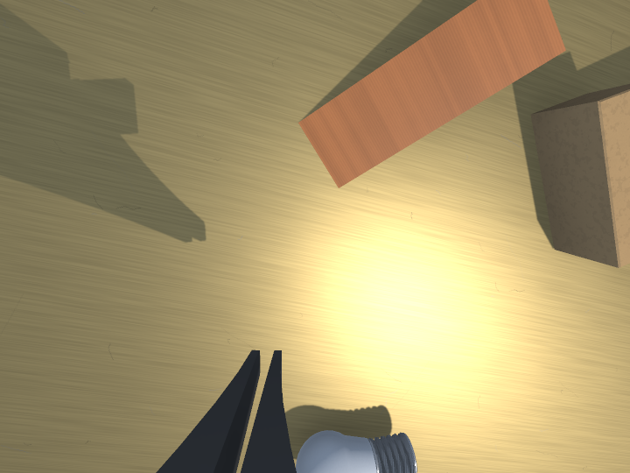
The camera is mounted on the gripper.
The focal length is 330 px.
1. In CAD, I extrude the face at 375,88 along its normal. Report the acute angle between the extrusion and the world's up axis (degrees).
About 15°.
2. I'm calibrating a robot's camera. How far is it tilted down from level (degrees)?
About 76°.
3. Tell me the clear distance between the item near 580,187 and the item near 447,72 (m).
About 0.028 metres.
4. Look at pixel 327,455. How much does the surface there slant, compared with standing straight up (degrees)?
About 23°.
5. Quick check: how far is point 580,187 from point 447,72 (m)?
About 0.101 metres.
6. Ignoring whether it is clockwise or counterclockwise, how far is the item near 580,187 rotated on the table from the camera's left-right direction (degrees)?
About 71°.
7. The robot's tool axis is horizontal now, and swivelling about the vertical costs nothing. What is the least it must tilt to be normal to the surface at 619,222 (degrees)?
About 89°.
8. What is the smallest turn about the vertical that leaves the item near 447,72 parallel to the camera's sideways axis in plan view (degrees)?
About 33°.
